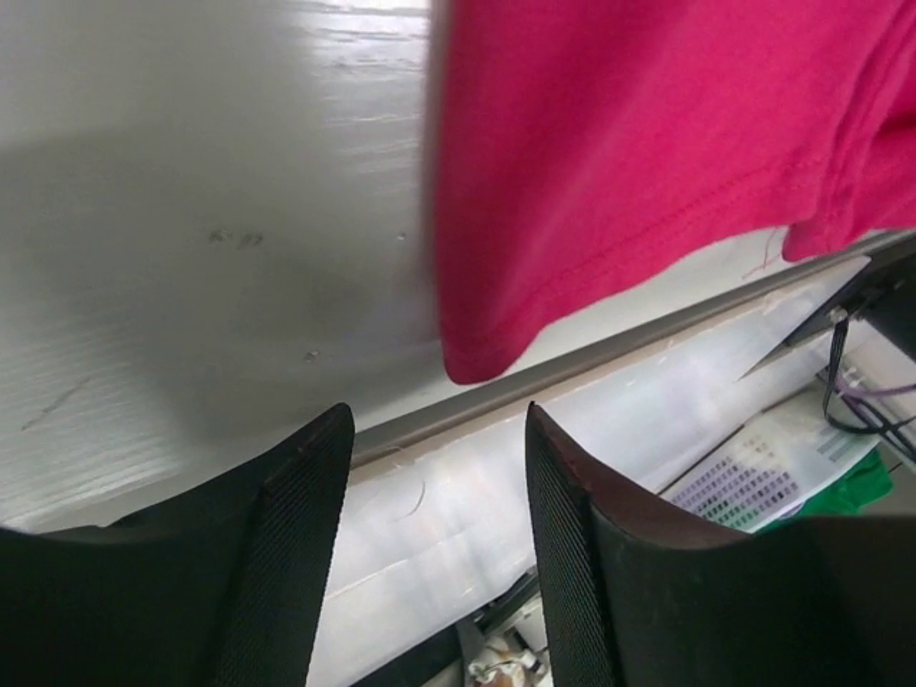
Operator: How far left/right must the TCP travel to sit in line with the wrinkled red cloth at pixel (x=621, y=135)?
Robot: right 38 millimeters
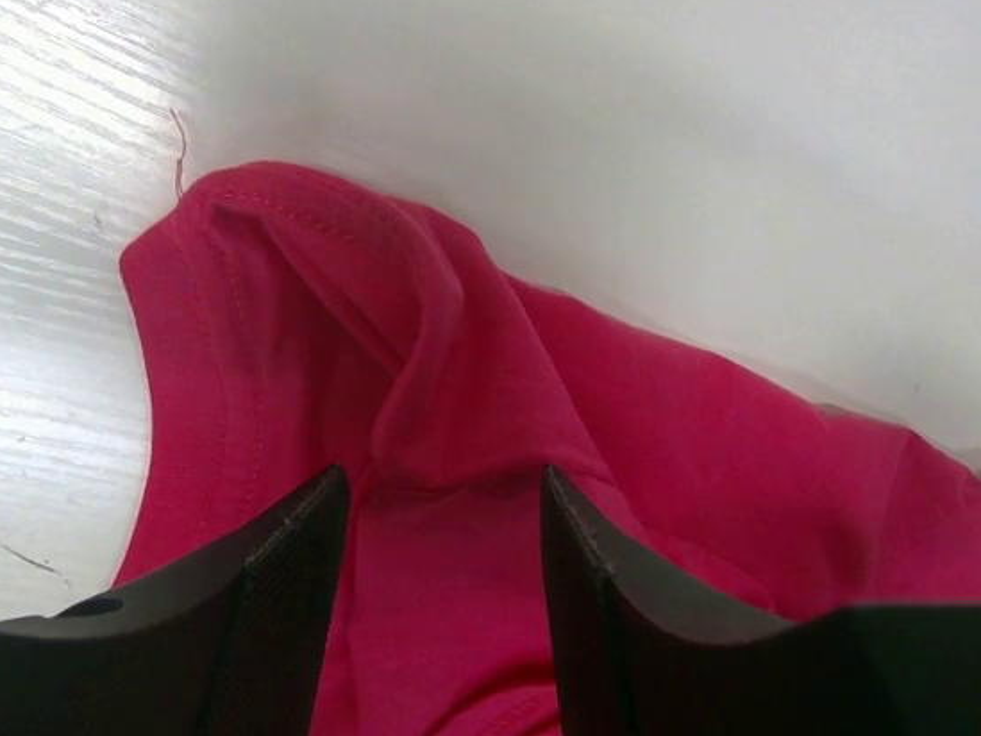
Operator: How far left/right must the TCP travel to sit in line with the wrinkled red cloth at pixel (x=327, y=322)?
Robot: left 28 millimeters
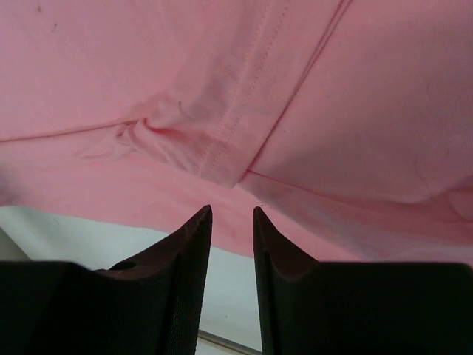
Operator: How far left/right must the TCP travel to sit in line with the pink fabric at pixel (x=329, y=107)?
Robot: right 43 millimeters
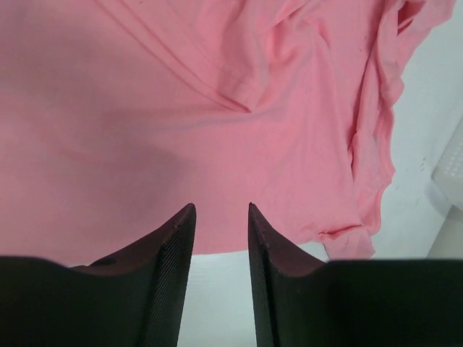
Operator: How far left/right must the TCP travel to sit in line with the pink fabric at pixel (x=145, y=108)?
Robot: left 56 millimeters
